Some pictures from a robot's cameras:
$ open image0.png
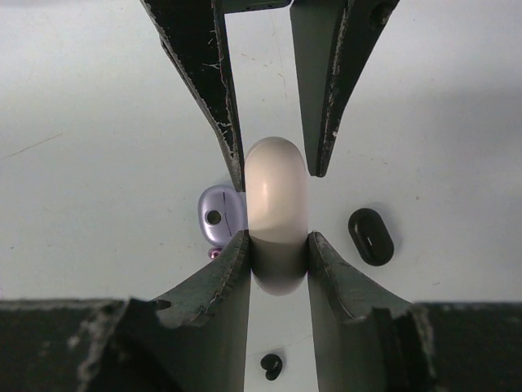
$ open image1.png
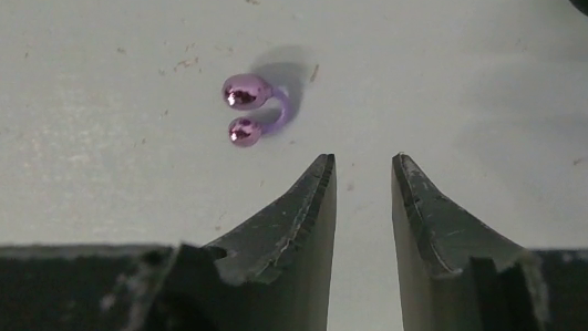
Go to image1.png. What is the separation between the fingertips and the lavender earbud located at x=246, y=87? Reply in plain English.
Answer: That's about 6.4 centimetres.
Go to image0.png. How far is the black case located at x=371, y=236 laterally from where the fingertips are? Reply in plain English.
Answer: It's 9.8 centimetres right.
